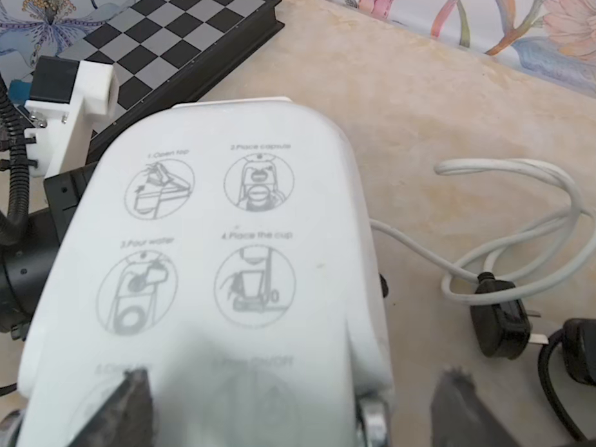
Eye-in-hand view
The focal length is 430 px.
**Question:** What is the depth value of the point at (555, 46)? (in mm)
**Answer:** 454 millimetres.

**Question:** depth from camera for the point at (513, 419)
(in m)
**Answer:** 0.319 metres.

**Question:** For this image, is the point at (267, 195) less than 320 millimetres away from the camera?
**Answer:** Yes.

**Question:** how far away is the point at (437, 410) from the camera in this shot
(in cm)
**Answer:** 10.1 centimetres.

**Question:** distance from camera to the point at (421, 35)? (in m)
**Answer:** 0.502 metres.

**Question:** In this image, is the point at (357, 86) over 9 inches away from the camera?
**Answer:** Yes.

